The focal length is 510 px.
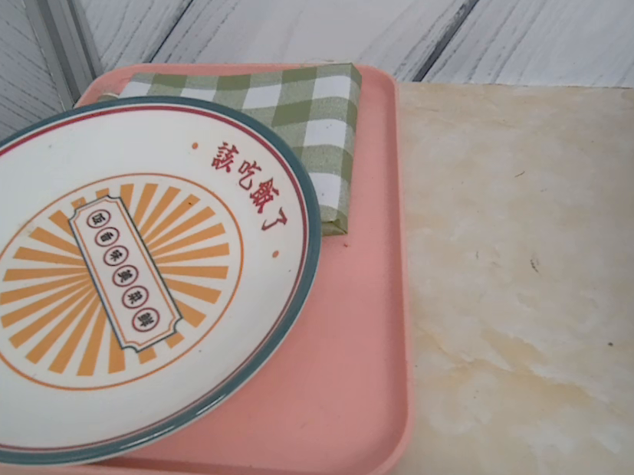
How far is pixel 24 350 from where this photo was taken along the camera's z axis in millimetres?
214

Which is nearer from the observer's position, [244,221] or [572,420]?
[572,420]

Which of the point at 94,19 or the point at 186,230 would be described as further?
the point at 94,19

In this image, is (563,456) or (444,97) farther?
(444,97)

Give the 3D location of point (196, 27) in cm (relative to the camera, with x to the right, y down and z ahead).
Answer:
(-9.4, -15.0, 41.7)

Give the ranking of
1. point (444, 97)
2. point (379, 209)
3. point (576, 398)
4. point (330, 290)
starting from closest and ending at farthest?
point (576, 398) → point (330, 290) → point (379, 209) → point (444, 97)

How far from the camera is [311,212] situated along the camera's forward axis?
23.8 centimetres

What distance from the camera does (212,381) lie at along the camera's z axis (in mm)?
190

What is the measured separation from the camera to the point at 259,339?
0.20 metres

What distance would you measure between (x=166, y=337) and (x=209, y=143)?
11.0 centimetres

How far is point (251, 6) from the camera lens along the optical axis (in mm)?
405

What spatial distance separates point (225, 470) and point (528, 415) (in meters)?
0.12

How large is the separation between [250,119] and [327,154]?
0.158 feet

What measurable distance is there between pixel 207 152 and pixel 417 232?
120 millimetres

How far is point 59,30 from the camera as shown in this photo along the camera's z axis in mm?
408

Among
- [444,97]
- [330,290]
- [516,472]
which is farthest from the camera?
[444,97]

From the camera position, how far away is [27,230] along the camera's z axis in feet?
0.85

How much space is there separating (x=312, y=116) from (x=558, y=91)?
186mm

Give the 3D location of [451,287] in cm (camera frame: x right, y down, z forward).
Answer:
(6.5, 2.4, 25.4)

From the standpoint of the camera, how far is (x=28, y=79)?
1.312 ft

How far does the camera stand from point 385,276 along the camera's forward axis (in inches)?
10.01

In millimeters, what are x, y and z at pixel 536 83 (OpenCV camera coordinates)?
(163, -105, 414)

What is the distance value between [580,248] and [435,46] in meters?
0.20
